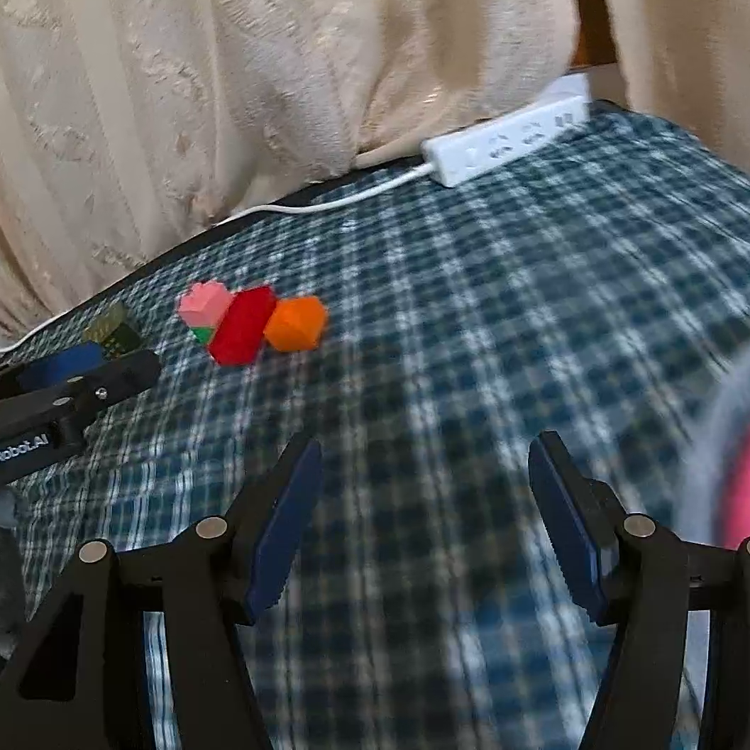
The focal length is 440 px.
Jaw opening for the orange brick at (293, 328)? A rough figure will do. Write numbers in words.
four centimetres

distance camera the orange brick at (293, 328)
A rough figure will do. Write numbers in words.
twenty-seven centimetres

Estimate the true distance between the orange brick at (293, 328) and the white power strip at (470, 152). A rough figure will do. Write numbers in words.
twenty-four centimetres

